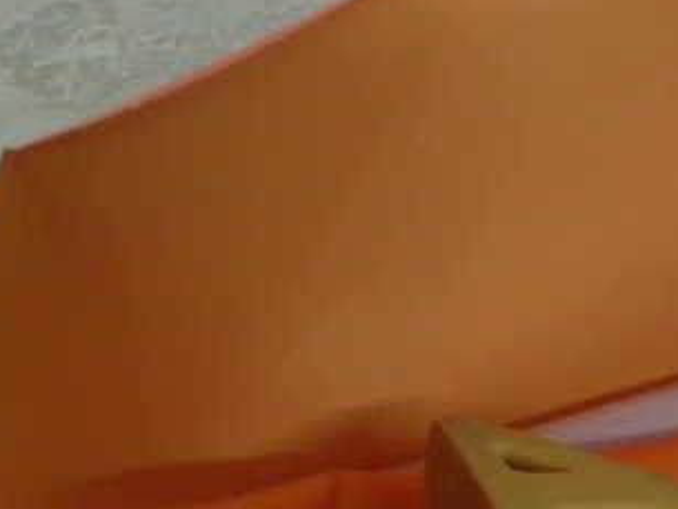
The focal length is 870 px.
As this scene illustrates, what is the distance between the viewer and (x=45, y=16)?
41.1 centimetres

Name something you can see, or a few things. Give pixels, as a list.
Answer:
- paper [452,178]

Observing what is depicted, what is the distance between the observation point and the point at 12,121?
0.364 m

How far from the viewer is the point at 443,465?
0.093 meters

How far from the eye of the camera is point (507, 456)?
3.45 inches

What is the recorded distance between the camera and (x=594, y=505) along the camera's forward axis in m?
0.078

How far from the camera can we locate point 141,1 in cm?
41.8

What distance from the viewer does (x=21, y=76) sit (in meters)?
0.383

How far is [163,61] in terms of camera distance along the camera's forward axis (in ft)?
1.274
